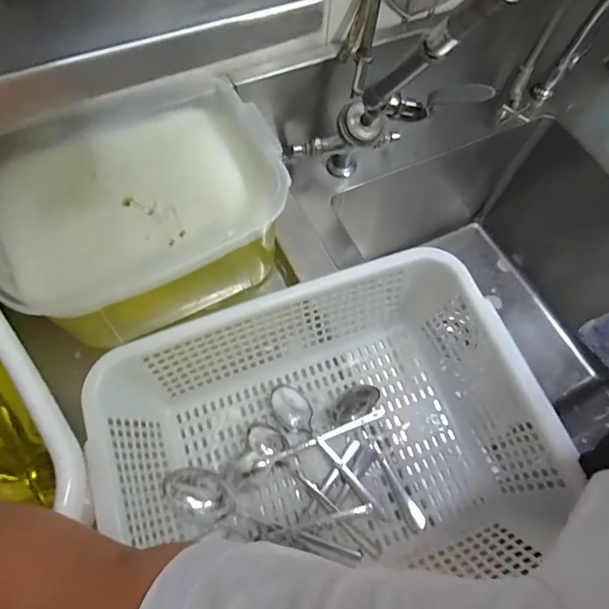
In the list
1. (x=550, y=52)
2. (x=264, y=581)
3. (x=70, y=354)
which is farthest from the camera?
(x=550, y=52)

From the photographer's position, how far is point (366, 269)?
49.7 centimetres

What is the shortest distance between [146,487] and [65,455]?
121mm

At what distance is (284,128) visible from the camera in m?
0.750

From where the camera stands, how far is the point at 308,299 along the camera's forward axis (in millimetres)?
502

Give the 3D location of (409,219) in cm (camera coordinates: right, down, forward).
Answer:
(24.7, -20.1, 102.6)

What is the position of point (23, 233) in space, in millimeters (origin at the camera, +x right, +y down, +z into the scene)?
(-309, -78, 477)

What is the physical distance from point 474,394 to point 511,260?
727mm

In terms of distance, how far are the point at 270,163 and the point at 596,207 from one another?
31.72 inches

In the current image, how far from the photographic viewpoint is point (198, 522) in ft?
1.607

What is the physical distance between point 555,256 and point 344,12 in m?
0.782

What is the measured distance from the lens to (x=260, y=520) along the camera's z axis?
493 mm

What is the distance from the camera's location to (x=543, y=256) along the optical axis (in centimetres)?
108.4

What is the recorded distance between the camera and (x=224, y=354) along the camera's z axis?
1.739 ft

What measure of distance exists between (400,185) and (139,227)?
0.604 meters

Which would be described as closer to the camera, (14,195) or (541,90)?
(14,195)

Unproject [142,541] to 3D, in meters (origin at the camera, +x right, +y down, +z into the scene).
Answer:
(-0.156, 0.228, 0.417)

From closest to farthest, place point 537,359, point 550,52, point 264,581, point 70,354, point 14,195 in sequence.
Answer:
point 264,581 < point 14,195 < point 70,354 < point 550,52 < point 537,359

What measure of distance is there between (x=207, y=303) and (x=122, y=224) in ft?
0.519

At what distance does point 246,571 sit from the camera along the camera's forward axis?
0.647 ft

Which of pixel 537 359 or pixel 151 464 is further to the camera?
pixel 537 359

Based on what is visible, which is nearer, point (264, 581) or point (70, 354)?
point (264, 581)

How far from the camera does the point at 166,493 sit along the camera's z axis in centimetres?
48.8
